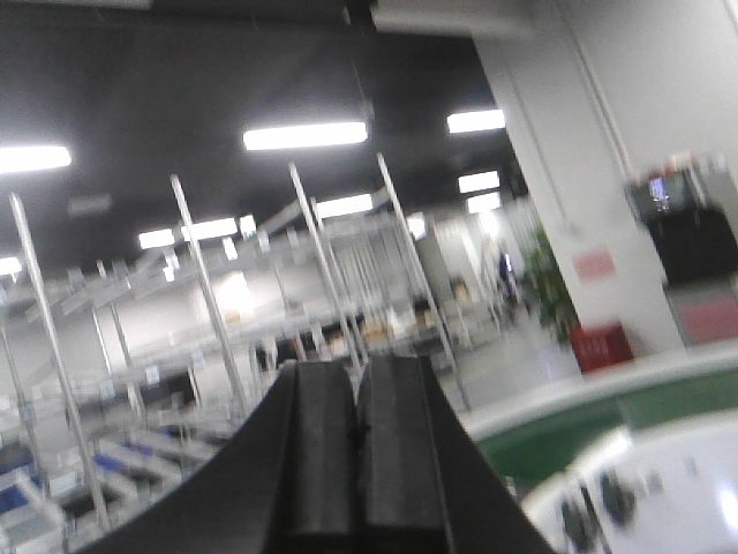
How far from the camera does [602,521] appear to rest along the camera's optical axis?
38.70 inches

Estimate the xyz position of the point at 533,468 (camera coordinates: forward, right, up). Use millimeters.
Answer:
(1216, 369, -456)

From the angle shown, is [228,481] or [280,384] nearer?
[228,481]

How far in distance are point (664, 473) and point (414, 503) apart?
116.0cm

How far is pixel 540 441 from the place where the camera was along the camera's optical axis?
135.8cm

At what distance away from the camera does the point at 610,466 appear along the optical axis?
1.027 metres

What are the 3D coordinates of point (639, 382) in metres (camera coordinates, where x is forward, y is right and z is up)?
(1.531, 0.745, -0.347)

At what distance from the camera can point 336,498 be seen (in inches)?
3.10

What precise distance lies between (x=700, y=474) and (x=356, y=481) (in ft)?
3.858

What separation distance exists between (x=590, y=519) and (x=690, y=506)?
215 millimetres

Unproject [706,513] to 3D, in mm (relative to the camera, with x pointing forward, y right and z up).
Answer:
(1005, 608, -457)

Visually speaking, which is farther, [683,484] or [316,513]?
[683,484]

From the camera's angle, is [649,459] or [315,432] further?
[649,459]

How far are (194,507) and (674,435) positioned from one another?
119.0 centimetres

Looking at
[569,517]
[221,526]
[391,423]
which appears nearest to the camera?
[221,526]

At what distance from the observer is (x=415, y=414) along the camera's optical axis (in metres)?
0.091

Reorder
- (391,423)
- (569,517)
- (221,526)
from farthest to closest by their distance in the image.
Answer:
(569,517) → (391,423) → (221,526)

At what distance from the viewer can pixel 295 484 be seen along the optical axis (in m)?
0.081

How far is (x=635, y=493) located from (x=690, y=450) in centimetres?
12.8

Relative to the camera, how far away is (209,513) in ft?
0.227

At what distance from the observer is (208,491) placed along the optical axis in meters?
0.073

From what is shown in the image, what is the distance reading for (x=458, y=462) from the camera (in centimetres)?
8.3
